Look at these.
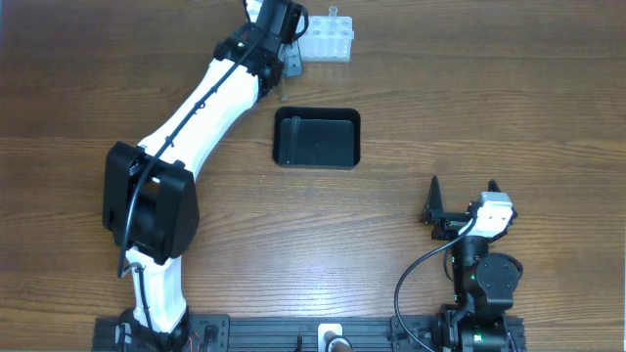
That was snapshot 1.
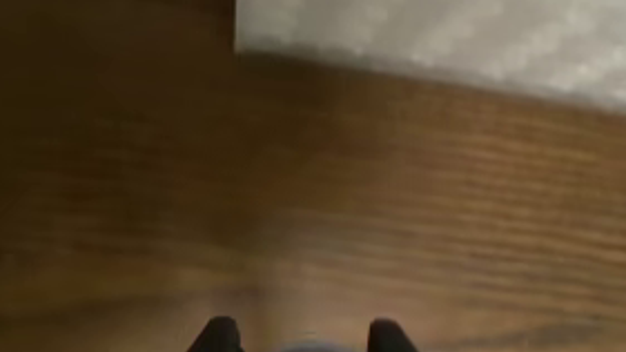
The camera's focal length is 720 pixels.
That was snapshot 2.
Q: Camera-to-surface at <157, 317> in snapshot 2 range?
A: 22.9cm
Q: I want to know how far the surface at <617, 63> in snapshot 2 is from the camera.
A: 20.6cm
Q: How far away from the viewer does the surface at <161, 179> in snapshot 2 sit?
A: 23.2cm
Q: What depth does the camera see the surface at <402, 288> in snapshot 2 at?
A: 24.0cm
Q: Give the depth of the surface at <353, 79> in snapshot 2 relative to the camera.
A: 24.5cm
